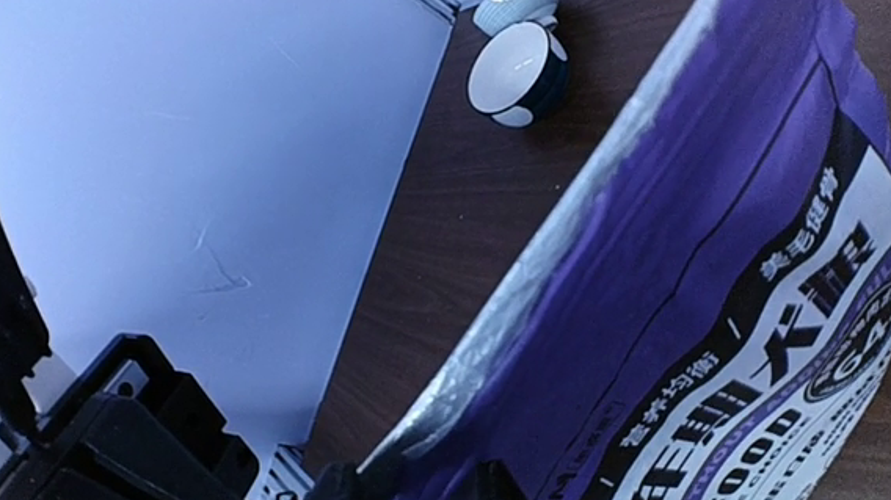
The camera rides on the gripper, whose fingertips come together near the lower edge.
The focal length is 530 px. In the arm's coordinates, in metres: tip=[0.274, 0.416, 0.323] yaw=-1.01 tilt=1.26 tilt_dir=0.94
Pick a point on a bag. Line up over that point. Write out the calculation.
Bag: at (670, 367)
Where the gripper would land: (416, 485)
Error right in the image ≈ 0.036 m
Error up in the image ≈ 0.022 m
Image right, in the arm's axes = (cos(yaw), sin(yaw)) = (cos(-1.01), sin(-1.01)) = (0.532, -0.847)
Image up, in the arm's axes = (-sin(yaw), cos(yaw)) = (0.847, 0.532)
Move = error right × image right + error up × image up = 0.036 × (0.532, -0.847) + 0.022 × (0.847, 0.532) = (0.038, -0.019) m
Goal = tip + move = (0.274, 0.416) + (0.038, -0.019) = (0.312, 0.397) m
Length of the move = √(0.038² + (-0.019)²) = 0.042 m
Already lined up (within 0.02 m)? 0.042 ≥ 0.02, so no
